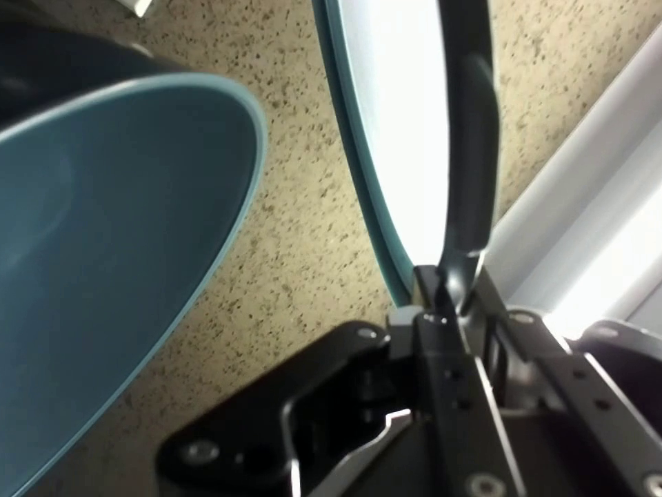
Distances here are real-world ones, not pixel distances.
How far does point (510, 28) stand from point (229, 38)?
0.212 meters

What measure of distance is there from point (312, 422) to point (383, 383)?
0.086ft

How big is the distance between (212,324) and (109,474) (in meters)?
0.193

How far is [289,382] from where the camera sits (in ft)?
0.339

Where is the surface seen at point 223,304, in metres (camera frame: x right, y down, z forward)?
(-0.092, 0.048, 0.441)

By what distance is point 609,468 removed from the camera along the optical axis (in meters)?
0.071

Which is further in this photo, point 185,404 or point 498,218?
point 185,404

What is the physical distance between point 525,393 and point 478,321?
0.118 feet

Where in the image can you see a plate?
[392,125]

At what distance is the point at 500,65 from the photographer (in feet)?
1.216

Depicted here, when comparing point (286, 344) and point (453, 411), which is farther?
point (286, 344)

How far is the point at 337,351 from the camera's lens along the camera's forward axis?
0.113 metres

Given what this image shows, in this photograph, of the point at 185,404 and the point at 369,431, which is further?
the point at 185,404

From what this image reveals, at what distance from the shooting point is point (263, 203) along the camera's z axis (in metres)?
0.417

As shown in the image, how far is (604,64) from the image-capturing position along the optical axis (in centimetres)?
36.1

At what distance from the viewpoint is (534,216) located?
379mm

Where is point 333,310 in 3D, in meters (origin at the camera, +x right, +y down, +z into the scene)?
(0.002, 0.053, 0.427)

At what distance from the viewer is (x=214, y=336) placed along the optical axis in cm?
44.9
